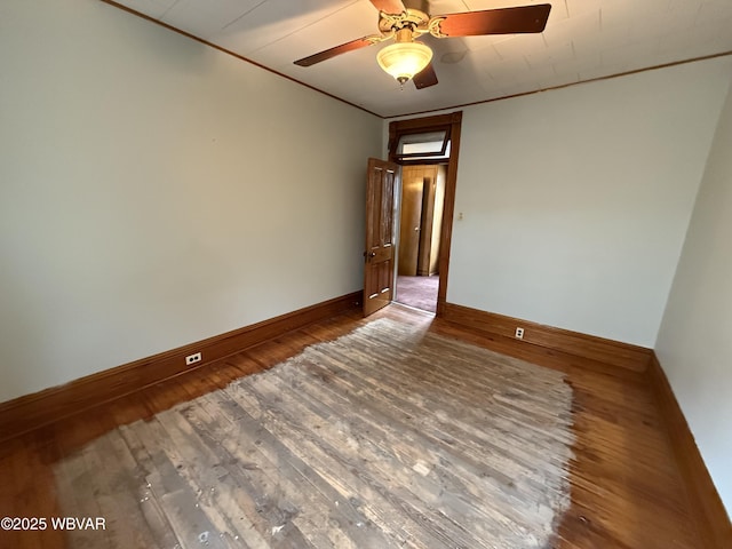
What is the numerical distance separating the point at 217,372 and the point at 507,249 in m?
3.17

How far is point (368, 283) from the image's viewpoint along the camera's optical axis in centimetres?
389

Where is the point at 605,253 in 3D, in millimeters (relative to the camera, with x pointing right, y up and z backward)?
(2255, 199, -2809)

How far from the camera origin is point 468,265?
3664 millimetres

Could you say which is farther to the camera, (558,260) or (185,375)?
(558,260)

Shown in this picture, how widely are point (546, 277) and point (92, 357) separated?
3965mm

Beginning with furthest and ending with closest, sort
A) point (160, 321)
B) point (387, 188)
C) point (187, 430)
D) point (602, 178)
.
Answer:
point (387, 188) > point (602, 178) > point (160, 321) > point (187, 430)

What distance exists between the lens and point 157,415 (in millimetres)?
2010

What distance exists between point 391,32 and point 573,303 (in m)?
2.90

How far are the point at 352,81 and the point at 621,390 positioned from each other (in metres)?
3.64

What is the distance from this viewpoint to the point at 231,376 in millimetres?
2492

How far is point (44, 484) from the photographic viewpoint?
1.51m

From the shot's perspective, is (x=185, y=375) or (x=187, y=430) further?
(x=185, y=375)

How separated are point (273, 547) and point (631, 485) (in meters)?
1.88

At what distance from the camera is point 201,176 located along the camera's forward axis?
2387 millimetres

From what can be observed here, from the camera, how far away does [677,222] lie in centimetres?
249

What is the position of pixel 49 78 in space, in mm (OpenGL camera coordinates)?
(-1789, 1110, -1688)

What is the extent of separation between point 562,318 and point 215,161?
3.61 metres

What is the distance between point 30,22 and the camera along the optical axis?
160 cm

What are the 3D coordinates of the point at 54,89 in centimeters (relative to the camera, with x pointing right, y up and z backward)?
(-178, 106, -171)

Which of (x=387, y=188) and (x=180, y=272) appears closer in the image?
(x=180, y=272)

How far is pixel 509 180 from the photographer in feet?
10.7

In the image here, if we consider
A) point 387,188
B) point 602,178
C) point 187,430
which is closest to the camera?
point 187,430
